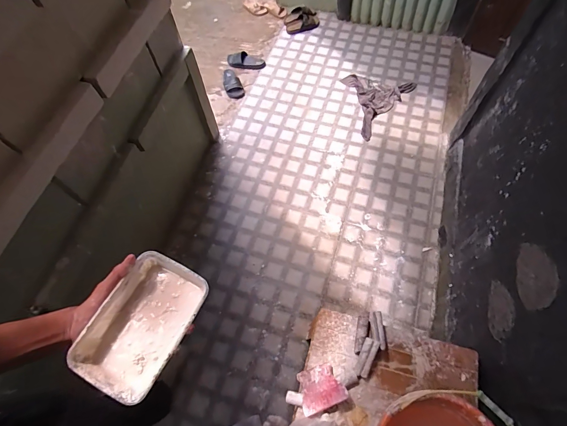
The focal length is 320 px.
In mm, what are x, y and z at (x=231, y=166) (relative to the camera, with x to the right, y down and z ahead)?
(-269, -242, 1672)

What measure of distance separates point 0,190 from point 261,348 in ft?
3.235

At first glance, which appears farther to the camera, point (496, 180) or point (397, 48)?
point (397, 48)

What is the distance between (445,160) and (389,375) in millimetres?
1193

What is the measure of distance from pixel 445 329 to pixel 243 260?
852mm

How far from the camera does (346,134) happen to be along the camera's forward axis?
1.761 metres

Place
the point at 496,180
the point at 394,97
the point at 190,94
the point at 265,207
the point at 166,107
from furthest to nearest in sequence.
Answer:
the point at 394,97
the point at 265,207
the point at 190,94
the point at 166,107
the point at 496,180

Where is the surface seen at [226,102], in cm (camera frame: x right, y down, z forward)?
(-32.4, -62.7, 182.8)

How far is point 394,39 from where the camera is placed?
203.0 centimetres

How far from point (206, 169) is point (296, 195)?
19.07 inches

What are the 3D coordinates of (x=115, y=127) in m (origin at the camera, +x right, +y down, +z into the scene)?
(-0.534, -0.272, 1.019)

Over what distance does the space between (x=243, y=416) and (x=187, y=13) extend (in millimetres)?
2237

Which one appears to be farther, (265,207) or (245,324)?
(265,207)

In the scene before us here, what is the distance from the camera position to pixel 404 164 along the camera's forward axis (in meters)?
1.661

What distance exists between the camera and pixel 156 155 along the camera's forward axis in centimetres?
126.3

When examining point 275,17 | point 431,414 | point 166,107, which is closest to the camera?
point 431,414

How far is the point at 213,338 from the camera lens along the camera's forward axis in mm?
1302

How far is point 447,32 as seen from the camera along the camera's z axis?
1.993m

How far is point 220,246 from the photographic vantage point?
1.470 metres

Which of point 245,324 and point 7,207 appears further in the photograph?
point 245,324

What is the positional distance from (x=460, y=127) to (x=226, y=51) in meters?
1.446

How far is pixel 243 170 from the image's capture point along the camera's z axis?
5.466 ft

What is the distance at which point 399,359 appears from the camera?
0.878 m
